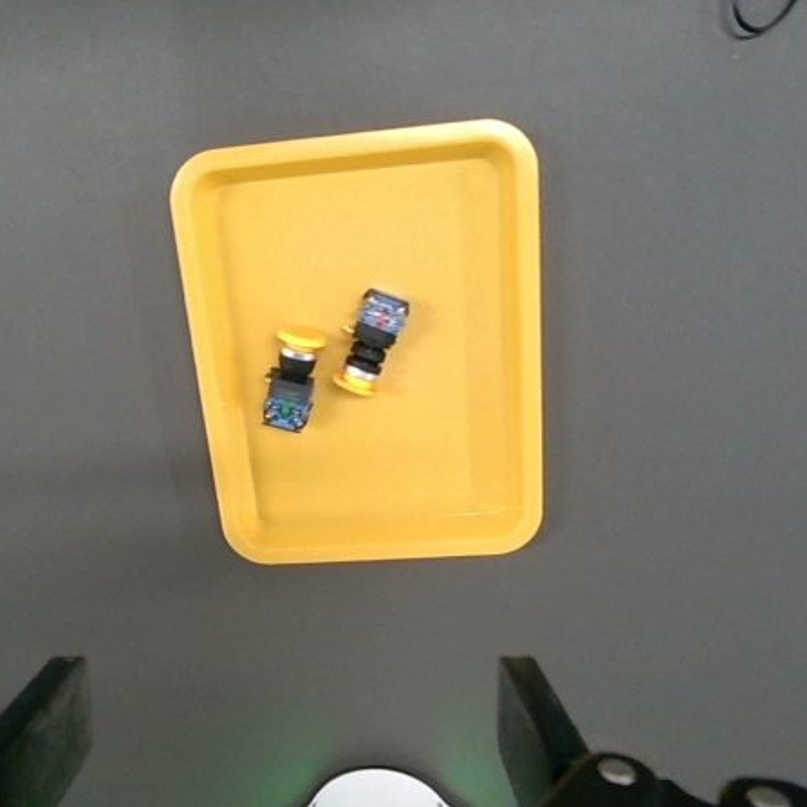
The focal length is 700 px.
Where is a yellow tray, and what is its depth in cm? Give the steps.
Pixel: (419, 215)
Opposite edges: (351, 134), (373, 558)
Size in pixels = sqrt((373 - 351)^2 + (558 - 134)^2) = 425 px
Real size: about 33.1 cm
Depth = focal length * real size / size in pixels = 700 * 33.1 / 425 = 54.5 cm
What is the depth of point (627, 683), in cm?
63.1
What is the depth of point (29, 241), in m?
0.566
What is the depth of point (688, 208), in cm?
50.7
